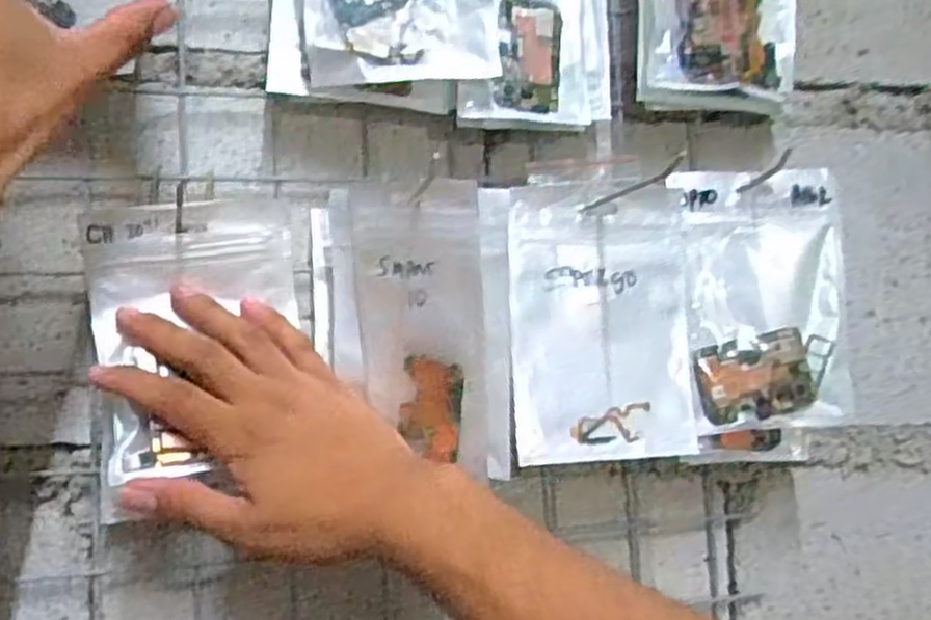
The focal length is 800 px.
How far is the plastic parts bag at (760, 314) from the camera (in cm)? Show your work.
Opposite edges: (745, 173), (762, 462)
Real size ~ 17.5 cm
Apparent size = sqrt((762 - 745)**2 + (462 - 173)**2) = 289 px
Distance = focal length * real size / apparent size = 800 * 17.5 / 289 = 48.4 cm
